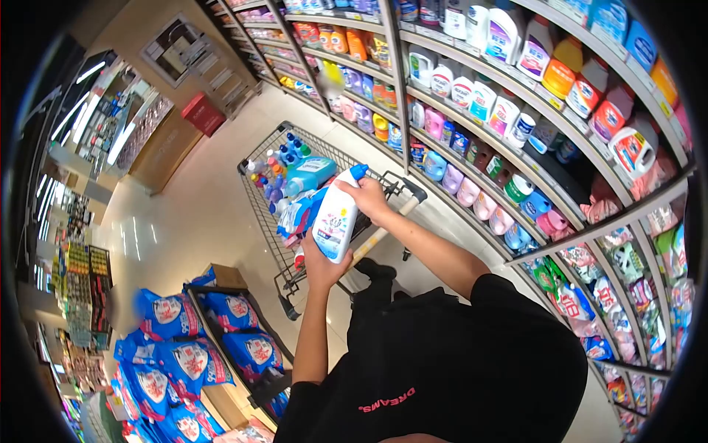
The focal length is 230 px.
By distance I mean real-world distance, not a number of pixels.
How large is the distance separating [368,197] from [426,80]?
0.71 metres

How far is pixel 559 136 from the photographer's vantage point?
0.56 metres

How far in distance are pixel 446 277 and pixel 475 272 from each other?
2.41 inches

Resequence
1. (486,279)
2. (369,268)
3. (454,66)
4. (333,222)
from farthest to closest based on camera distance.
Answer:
(369,268) → (454,66) → (333,222) → (486,279)

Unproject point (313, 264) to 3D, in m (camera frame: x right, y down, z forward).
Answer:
(-0.104, 0.091, 0.538)

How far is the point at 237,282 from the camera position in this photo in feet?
5.17

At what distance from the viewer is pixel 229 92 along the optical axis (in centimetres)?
213.2

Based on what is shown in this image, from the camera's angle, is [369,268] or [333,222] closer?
[333,222]

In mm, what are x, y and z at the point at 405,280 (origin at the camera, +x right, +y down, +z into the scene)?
(330, 356, 1467)

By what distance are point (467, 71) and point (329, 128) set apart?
1654 millimetres

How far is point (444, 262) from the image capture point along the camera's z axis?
39.8cm

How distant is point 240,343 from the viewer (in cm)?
117.1

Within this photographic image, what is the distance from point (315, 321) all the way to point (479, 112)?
0.90m

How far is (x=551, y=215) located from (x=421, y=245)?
0.85 meters

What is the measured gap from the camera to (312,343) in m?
0.45

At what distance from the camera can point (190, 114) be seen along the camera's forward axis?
2037 millimetres

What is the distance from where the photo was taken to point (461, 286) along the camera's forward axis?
15.28 inches

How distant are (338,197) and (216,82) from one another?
8.935ft

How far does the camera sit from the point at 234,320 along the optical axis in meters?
1.26

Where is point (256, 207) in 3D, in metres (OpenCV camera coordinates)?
(-0.433, -0.082, 0.925)

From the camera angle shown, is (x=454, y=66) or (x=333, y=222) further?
(x=454, y=66)

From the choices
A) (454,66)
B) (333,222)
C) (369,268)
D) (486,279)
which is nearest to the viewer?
(486,279)

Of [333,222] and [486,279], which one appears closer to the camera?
[486,279]
